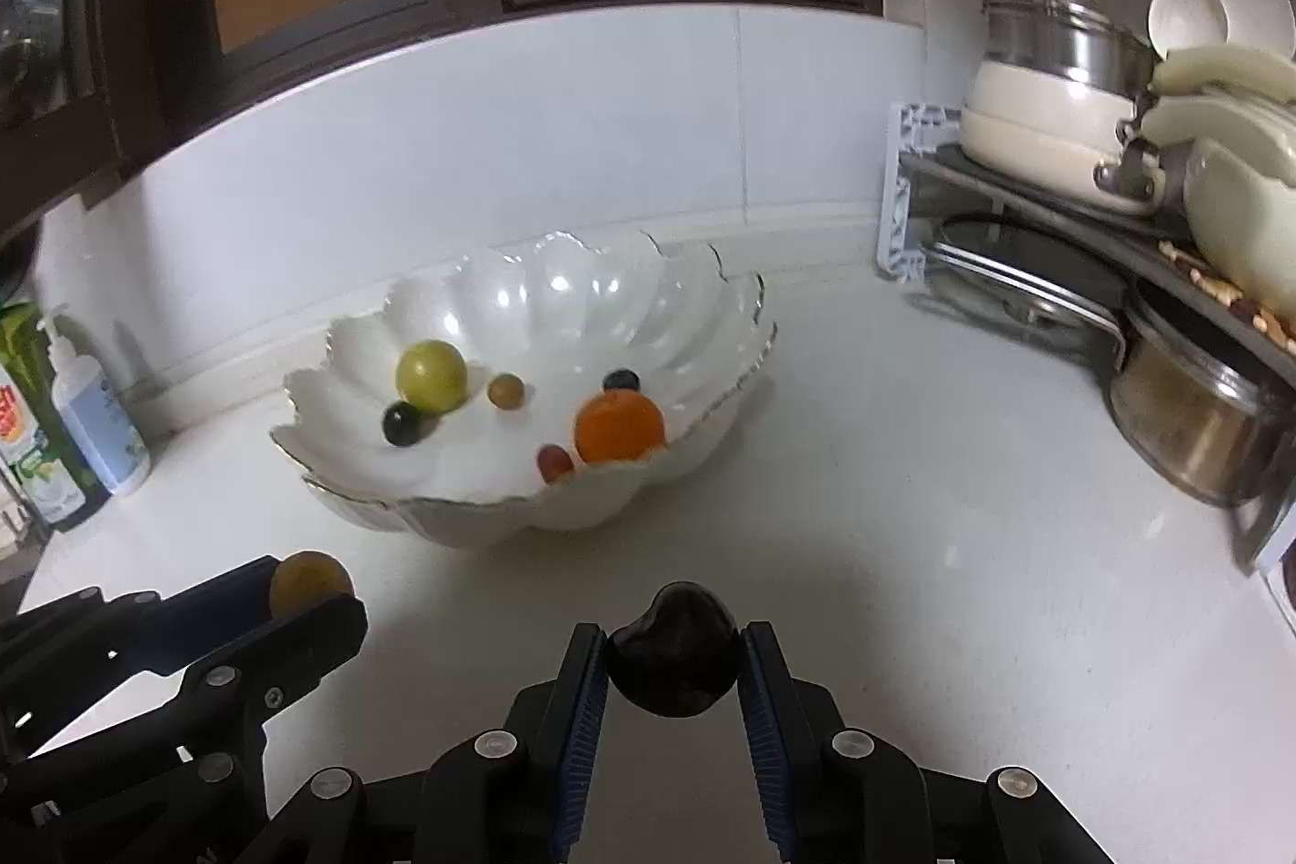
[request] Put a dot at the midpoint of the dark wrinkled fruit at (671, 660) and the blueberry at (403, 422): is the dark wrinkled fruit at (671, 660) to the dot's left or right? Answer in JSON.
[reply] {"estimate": "right"}
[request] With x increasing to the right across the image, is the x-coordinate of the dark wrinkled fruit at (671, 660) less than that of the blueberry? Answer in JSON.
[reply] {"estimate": "no"}
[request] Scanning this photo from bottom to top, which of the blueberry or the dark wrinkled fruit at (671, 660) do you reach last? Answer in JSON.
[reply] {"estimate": "the blueberry"}
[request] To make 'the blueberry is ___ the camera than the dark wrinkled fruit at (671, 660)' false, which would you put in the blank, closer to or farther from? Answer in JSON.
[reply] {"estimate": "closer to"}
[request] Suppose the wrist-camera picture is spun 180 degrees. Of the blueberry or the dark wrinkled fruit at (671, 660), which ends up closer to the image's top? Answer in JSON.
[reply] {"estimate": "the dark wrinkled fruit"}
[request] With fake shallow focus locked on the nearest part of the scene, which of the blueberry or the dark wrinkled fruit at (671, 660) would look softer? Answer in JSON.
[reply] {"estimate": "the blueberry"}
